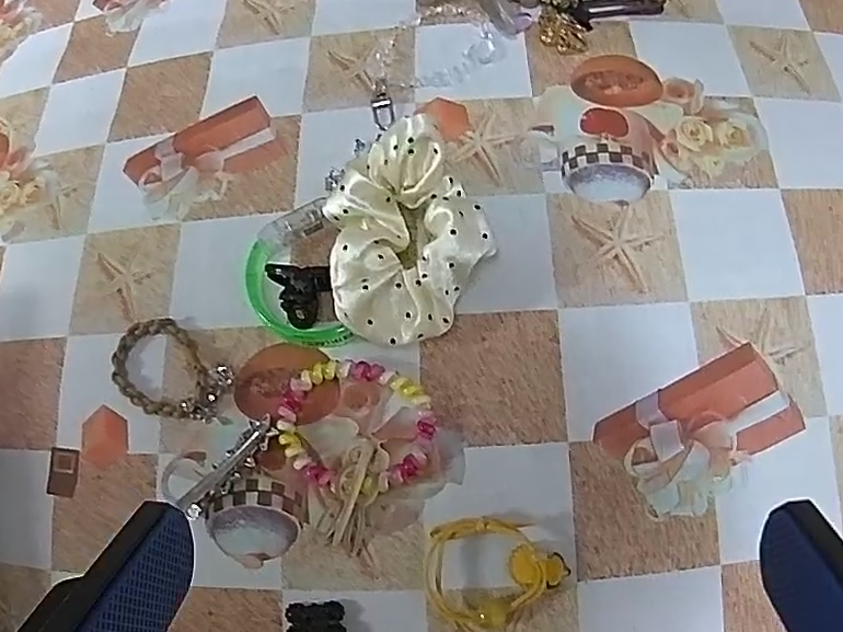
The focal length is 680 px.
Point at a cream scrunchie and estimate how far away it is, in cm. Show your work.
Location: (410, 244)
Opposite edges: (353, 162), (446, 329)
Apparent size = sqrt((446 - 353)^2 + (329 - 162)^2) = 191 px
Physical size: about 8.7 cm
Depth = focal length * physical size / apparent size = 680 * 8.7 / 191 = 31.0 cm
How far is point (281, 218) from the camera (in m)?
0.330
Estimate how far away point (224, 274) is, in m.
0.333
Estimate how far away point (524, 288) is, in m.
0.325
